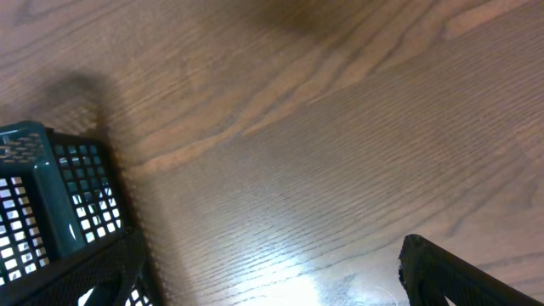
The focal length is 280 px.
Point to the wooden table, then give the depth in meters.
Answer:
(323, 110), 0.284 meters

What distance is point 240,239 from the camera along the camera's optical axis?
30.2 cm

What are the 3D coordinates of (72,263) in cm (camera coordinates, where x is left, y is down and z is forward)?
(5.2, 2.9, 7.2)

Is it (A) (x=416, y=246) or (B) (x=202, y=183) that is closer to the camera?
(A) (x=416, y=246)

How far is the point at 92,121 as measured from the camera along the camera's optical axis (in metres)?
0.32

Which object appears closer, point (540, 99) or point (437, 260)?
point (437, 260)

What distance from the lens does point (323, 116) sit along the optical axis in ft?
0.93

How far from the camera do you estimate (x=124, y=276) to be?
8.7 centimetres

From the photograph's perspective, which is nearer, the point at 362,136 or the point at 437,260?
the point at 437,260

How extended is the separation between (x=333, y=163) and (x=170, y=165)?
17.9 cm

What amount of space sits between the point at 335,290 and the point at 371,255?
54mm

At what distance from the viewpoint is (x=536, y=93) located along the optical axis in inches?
10.09

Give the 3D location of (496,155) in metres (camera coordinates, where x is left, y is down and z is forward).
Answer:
(-0.219, 0.003, 0.263)

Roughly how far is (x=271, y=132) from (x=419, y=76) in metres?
0.16

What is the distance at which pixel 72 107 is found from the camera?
322 millimetres

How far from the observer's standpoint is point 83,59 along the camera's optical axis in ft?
1.04

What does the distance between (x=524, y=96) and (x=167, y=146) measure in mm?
361

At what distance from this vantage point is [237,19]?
29.2 centimetres

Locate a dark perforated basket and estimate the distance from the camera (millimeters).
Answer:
[38, 195], 319 millimeters
